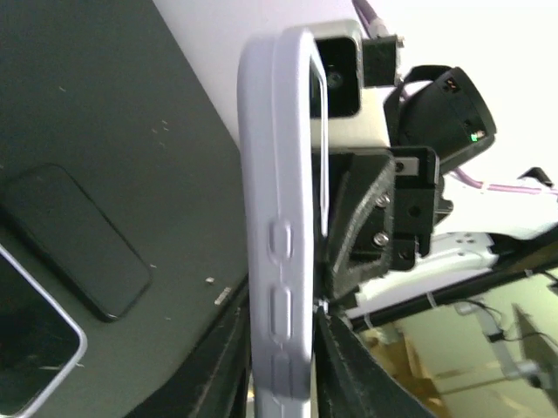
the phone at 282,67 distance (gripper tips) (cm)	6.9
